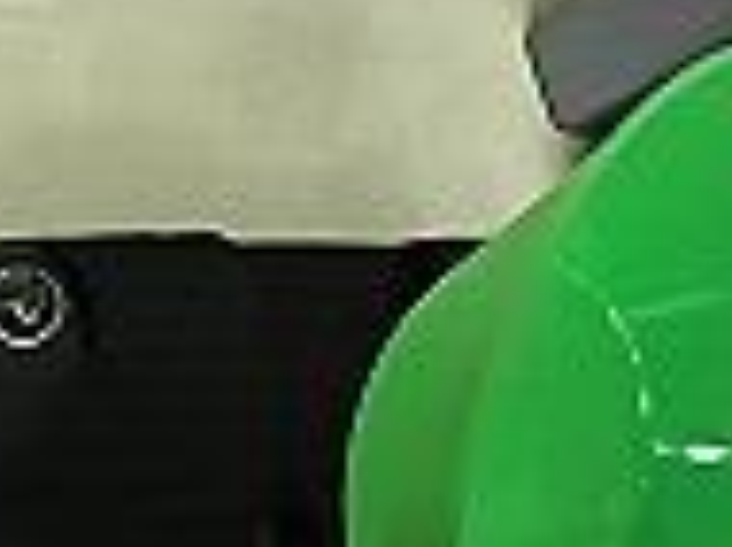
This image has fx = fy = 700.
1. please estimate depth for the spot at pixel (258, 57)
0.940 meters
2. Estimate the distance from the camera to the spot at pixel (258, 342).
0.528 meters
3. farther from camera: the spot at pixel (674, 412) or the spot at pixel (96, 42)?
the spot at pixel (96, 42)
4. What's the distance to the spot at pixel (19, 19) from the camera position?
0.807 meters
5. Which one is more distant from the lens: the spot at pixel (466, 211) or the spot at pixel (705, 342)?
the spot at pixel (466, 211)
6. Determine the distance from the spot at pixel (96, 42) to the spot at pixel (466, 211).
0.524 meters
